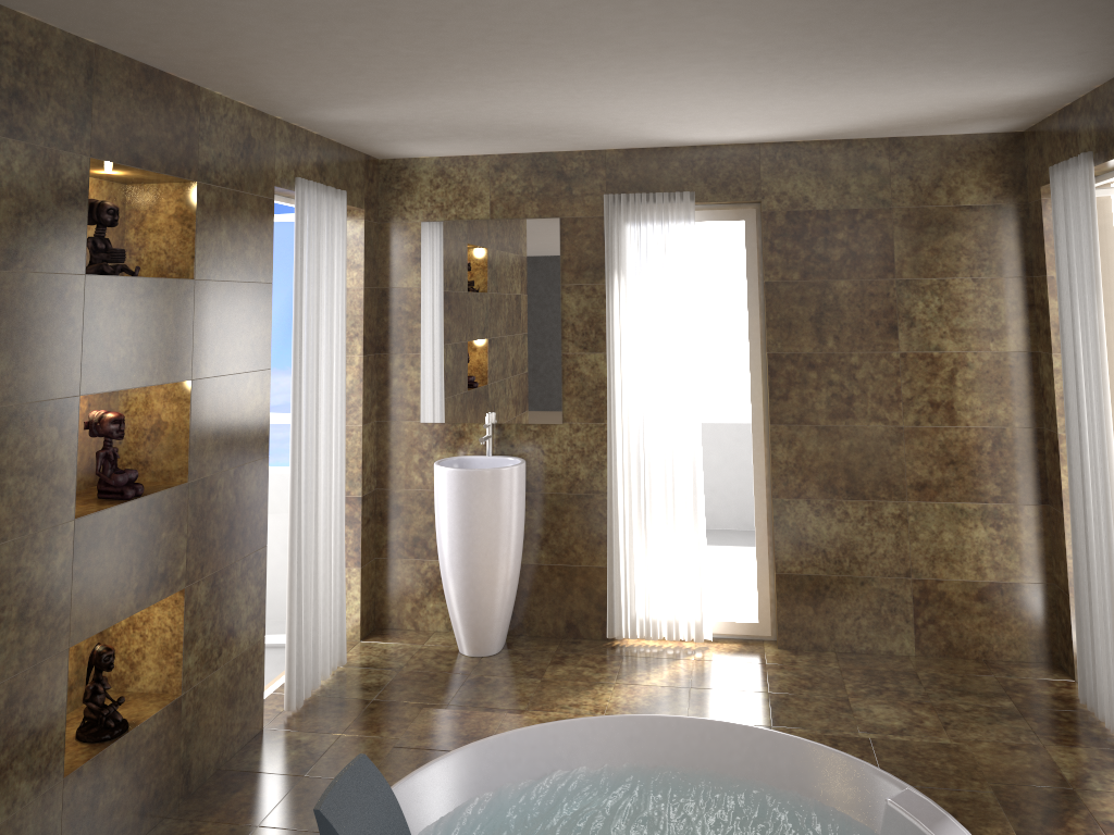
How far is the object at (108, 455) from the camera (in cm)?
307.6
